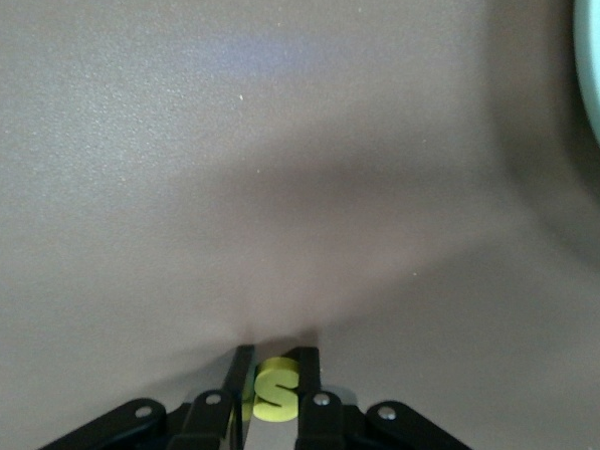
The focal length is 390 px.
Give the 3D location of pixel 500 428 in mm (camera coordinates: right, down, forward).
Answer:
(88, 89, 166)

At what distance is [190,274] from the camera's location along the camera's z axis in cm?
15.0

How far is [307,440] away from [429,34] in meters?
0.13

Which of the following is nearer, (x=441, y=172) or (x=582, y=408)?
(x=441, y=172)

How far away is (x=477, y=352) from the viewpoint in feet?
0.52

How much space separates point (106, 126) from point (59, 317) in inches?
3.05

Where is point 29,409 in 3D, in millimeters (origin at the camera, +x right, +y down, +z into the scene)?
(-112, 77, 160)

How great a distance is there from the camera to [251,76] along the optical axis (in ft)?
0.45

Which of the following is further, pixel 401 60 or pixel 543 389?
pixel 543 389

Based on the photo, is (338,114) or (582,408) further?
(582,408)

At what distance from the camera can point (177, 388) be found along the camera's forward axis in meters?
0.16

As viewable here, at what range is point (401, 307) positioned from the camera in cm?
15.4

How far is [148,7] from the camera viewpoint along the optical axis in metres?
0.13

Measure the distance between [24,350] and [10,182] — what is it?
2.64 inches

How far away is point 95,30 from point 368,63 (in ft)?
0.31

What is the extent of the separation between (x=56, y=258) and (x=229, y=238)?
6.6cm

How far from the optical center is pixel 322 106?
0.14 meters

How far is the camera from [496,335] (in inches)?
6.19

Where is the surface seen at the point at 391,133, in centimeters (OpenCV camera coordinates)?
(3.3, -3.3, 14.1)

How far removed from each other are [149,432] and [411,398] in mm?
107

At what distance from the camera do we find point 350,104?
0.455 ft
